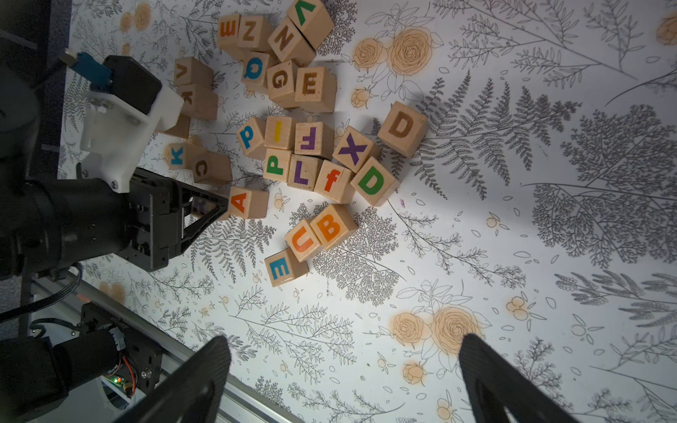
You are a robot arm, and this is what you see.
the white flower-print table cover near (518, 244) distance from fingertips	17cm
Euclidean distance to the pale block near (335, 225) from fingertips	13cm
